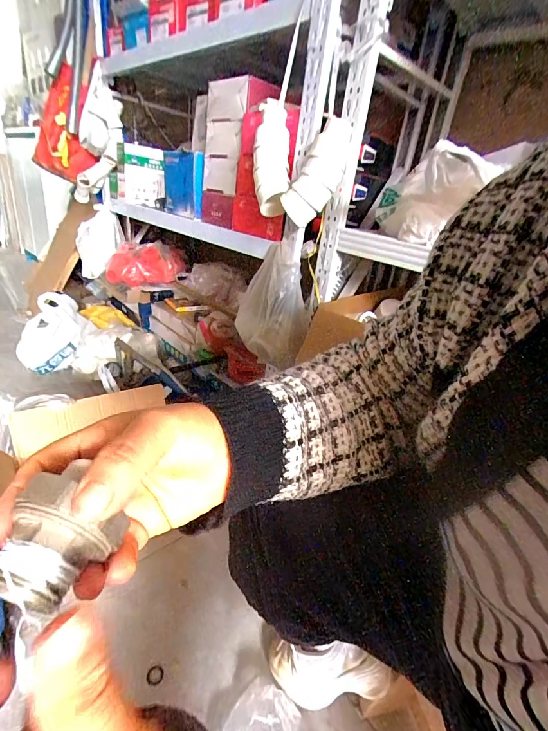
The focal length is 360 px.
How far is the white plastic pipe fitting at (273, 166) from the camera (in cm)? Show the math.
Edge pixels: (270, 98), (272, 218)
Real size ≈ 27.1 cm
Size in the image = √((272 - 270)² + (218 - 98)²) = 120 px
Distance from the camera = focal length × real size / size in the image = 360 × 27.1 / 120 = 81.3 cm
